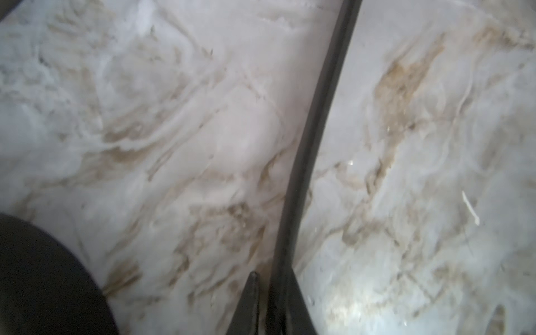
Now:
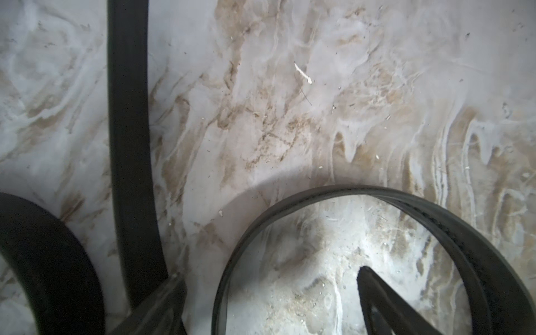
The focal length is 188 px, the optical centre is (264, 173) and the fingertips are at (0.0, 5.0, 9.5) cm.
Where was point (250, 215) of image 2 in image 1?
out of view
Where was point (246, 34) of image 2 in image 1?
[408, 130]
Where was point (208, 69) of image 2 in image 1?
[347, 160]
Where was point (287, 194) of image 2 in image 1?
out of view
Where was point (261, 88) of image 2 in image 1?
[411, 208]
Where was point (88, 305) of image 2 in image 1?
out of view
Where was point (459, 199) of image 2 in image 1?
out of view
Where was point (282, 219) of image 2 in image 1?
out of view
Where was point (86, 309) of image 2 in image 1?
out of view
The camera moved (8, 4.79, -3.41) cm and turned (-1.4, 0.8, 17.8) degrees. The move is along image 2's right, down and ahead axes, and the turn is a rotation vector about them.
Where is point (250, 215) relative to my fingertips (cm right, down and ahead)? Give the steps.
In image 1: out of view, so can't triangulate
Depth by eye: about 12.9 cm
Right of the camera: about -1.0 cm
Down from the camera: about 2.7 cm
From the fingertips = (right, down, depth) - fingertips = (-1.0, 2.7, 12.9) - (0.0, 5.0, 9.5) = (-1.0, -2.3, 3.4) cm
If I closed now, would that point be between the fingertips? no
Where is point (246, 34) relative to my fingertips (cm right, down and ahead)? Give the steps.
In image 1: (408, 130)
Lens distortion: small
Corrected for the turn = (408, 130) rotated by (1.4, -0.8, -17.8) degrees = (385, 84)
Parallax in x = 385 - 246 = 139 px
Pixels from centre = 385 - 264 = 121 px
Depth = (focal length * move right - pixels from centre * move ahead) / parallax = (188 * 8 - 121 * (-3.41)) / 139 = (1504 - (-412.61)) / 139 = 1916.61 / 139 = 13.8 cm
Right of the camera: about -1.4 cm
Down from the camera: about -9.7 cm
From the fingertips = (right, down, depth) - fingertips = (-1.4, -9.7, 13.8) - (0.0, 5.0, 9.5) = (-1.4, -14.7, 4.3) cm
If I closed now, would that point be between the fingertips? no
